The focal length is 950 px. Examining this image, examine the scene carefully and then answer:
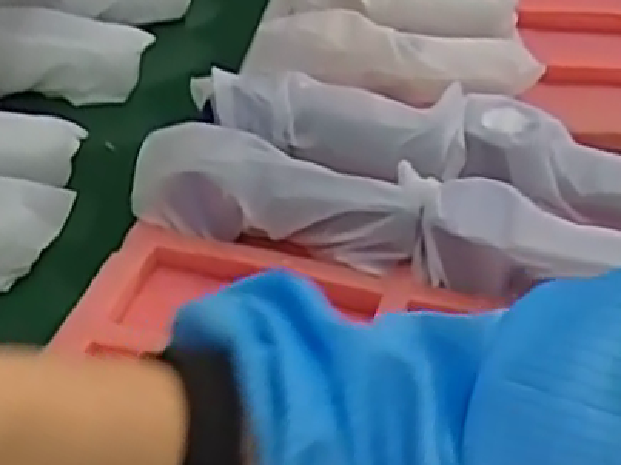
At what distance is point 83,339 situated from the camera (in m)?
0.50

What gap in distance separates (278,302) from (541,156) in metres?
0.28

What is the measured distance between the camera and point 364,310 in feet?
1.76

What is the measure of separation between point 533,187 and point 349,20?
212 millimetres

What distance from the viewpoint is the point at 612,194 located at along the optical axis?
568 mm

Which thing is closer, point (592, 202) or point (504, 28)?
point (592, 202)

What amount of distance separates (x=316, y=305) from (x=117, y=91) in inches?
16.76

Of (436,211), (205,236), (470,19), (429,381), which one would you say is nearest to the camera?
(429,381)

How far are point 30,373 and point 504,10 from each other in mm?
567

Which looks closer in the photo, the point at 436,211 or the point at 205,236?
the point at 436,211

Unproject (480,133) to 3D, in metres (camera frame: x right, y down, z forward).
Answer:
(0.105, -0.061, 0.586)

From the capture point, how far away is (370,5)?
0.75m

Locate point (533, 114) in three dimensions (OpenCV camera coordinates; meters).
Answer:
(0.141, -0.074, 0.600)

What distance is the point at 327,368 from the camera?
33.5 centimetres

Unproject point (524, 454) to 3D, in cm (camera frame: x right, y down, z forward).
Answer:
(6.7, 6.9, 29.4)

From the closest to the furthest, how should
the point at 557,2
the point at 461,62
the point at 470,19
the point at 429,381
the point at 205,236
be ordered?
1. the point at 429,381
2. the point at 205,236
3. the point at 461,62
4. the point at 470,19
5. the point at 557,2

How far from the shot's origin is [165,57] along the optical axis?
84.5 centimetres

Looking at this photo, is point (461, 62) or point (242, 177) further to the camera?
point (461, 62)

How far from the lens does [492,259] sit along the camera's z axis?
0.52 m

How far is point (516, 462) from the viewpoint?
0.966ft

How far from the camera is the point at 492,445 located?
0.30 meters

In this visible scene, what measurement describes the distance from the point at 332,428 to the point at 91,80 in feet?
1.57

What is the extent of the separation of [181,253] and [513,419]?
0.988 feet
